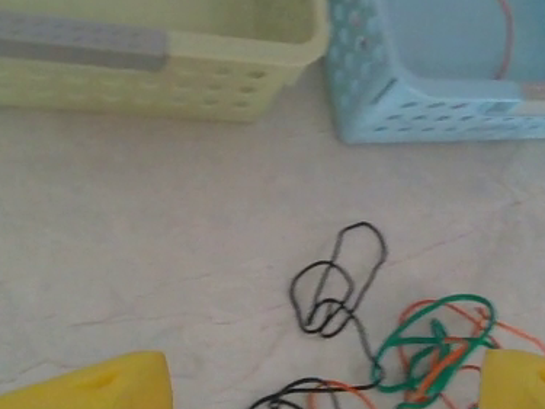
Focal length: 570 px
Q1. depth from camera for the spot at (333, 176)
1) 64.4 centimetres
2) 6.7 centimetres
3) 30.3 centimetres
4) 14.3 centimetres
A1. 3

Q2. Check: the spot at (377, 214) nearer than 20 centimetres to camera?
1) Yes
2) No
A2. 2

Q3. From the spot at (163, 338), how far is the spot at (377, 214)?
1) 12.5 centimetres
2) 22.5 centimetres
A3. 1

